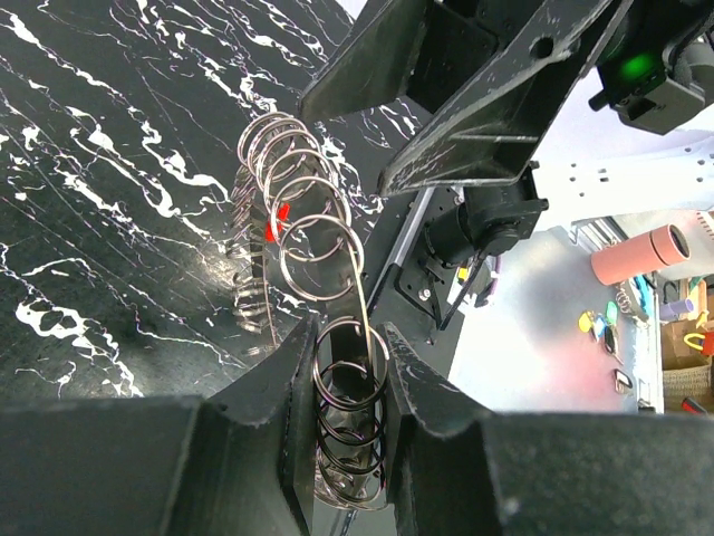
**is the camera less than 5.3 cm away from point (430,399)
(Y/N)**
N

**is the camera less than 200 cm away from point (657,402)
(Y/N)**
Y

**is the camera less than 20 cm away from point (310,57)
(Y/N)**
N

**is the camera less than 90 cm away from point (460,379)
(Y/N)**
Y

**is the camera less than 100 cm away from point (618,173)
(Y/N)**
Y

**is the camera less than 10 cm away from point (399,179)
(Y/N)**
N

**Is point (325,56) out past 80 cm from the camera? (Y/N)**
N

